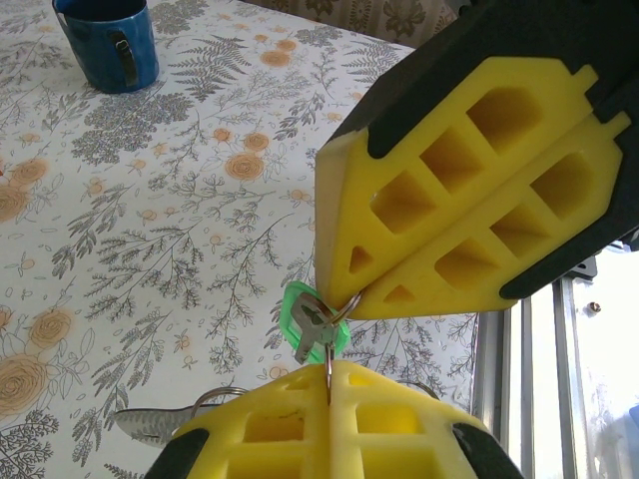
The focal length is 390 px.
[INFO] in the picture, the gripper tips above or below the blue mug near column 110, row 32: Below.
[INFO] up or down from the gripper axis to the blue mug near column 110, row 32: Up.
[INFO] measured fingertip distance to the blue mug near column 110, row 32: 17.1 in.
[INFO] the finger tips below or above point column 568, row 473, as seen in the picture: Above.
